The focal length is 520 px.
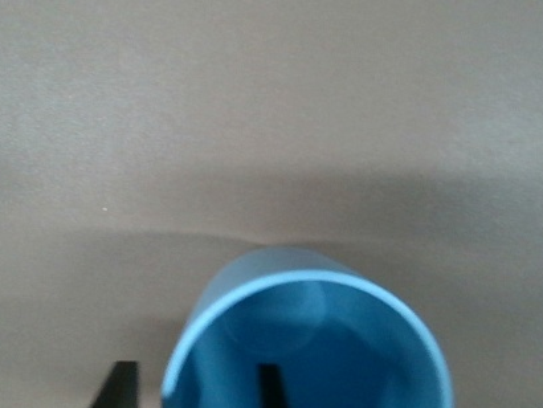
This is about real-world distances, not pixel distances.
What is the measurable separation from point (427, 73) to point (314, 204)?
76mm

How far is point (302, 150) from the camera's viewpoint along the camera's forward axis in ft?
0.77

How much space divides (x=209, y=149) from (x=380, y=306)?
4.07 inches

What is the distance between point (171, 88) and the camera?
225 mm

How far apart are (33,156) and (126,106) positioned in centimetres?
4.8

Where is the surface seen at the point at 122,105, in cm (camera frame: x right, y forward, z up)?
(-6.6, 22.4, 4.4)

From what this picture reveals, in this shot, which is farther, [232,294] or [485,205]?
[485,205]

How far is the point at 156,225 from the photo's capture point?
231mm

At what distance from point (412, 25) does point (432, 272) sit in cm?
11.1

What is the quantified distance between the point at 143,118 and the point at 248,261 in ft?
0.28

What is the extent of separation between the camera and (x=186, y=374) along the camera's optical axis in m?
0.14

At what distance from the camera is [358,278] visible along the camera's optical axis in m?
0.13

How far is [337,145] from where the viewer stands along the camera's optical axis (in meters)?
0.23

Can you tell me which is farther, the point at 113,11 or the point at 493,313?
the point at 493,313

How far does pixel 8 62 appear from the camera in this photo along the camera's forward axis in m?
0.22

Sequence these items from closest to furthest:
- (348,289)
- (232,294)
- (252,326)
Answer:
(232,294) < (348,289) < (252,326)

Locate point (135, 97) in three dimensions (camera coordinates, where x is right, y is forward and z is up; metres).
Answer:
(-0.060, 0.224, 0.047)

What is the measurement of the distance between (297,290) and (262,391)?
0.10m

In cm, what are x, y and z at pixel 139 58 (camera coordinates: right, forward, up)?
(-5.8, 22.3, 6.4)

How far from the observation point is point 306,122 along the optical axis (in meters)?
0.23

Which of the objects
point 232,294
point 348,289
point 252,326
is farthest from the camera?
point 252,326

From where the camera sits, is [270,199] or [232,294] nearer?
[232,294]

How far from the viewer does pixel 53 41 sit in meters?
0.22
